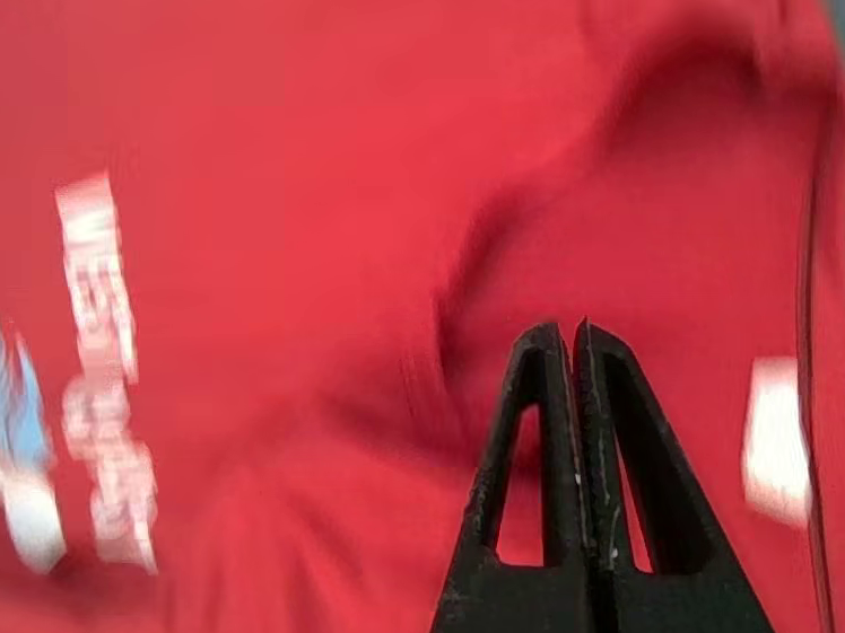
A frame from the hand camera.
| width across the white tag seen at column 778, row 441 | 15mm |
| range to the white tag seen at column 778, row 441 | 183mm |
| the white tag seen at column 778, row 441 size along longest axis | 42mm |
